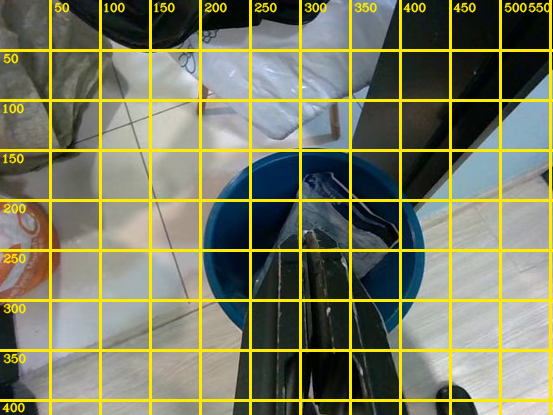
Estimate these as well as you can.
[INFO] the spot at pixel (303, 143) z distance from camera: 882 mm
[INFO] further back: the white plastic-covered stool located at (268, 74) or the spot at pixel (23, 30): The spot at pixel (23, 30)
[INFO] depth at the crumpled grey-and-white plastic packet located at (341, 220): 582 mm
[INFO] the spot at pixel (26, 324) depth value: 737 mm
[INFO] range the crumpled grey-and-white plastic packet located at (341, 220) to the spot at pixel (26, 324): 691 mm
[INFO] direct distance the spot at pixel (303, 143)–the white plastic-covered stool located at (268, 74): 297 mm
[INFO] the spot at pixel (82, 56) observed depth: 844 mm
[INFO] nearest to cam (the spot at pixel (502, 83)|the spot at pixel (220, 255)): The spot at pixel (502, 83)
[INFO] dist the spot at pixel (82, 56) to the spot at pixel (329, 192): 710 mm
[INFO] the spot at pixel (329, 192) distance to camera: 567 mm
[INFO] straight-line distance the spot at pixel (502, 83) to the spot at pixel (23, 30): 846 mm
